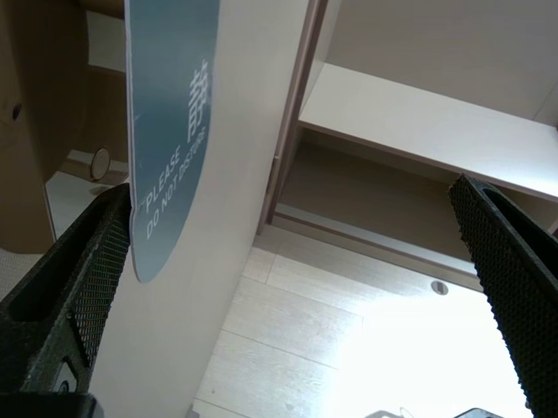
By my estimate, point (294, 54) is 0.914 m from the camera.
Point (275, 283) is at a depth of 1.230 m.
Point (323, 279) and point (466, 166) are 0.509 m apart.
From where the picture was taken, point (389, 352) is about 1.136 m away.
In this photo, of point (184, 308) and point (379, 349), the one closer to the camera is point (184, 308).
The camera depth at point (323, 279) is 1.278 m.
The estimated depth of point (466, 166) from the camera is 1.148 m.
